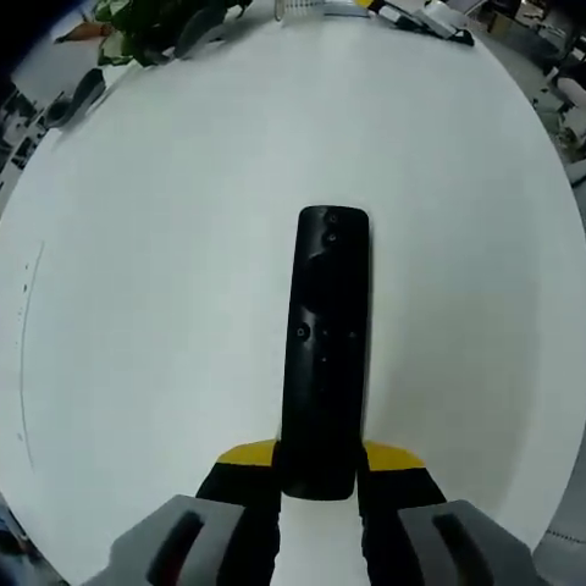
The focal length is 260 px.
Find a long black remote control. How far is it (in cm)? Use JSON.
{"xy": [321, 446], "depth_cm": 10.3}
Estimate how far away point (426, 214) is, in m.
0.143
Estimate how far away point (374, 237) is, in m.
0.141
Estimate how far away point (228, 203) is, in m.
0.148
